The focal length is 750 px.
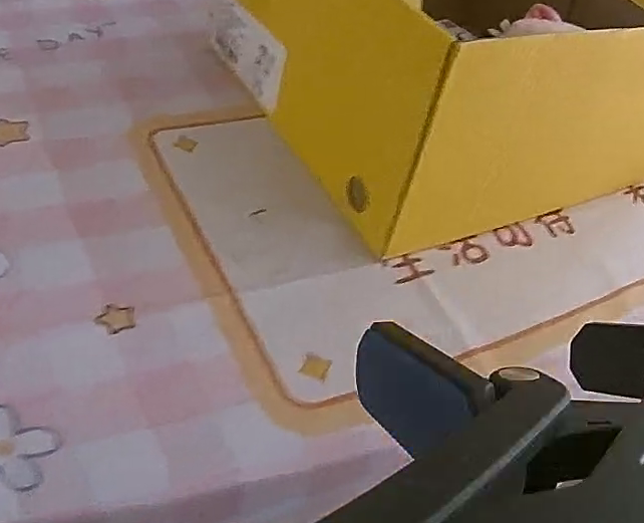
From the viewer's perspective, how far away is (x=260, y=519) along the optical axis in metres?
0.260

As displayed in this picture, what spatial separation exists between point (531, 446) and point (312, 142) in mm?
323

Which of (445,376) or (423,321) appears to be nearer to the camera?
(445,376)

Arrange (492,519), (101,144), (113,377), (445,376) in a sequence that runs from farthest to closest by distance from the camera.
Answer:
1. (101,144)
2. (113,377)
3. (445,376)
4. (492,519)

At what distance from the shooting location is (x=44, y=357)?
11.02 inches

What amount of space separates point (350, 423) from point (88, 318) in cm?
11.5

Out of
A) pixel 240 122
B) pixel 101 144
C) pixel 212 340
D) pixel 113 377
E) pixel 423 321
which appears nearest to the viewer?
pixel 113 377

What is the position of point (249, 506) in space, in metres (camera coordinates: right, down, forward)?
(-0.022, 0.089, 0.262)

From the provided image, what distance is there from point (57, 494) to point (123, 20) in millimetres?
359

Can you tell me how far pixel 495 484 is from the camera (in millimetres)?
81

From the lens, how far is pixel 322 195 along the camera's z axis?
39.3 cm

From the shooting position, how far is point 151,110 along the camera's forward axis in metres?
0.417

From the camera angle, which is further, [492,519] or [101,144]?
[101,144]

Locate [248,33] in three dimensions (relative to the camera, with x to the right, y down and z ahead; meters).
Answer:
(-0.041, -0.134, 0.429)

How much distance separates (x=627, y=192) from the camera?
0.464m

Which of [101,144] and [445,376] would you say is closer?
[445,376]

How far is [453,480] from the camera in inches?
3.11

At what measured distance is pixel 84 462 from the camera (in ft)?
0.830

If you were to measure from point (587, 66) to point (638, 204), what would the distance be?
5.71 inches

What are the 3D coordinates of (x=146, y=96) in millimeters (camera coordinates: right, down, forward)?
(-102, -97, 426)

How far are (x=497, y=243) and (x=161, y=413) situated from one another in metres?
0.205

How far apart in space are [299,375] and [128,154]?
0.521 ft

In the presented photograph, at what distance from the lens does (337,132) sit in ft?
1.222
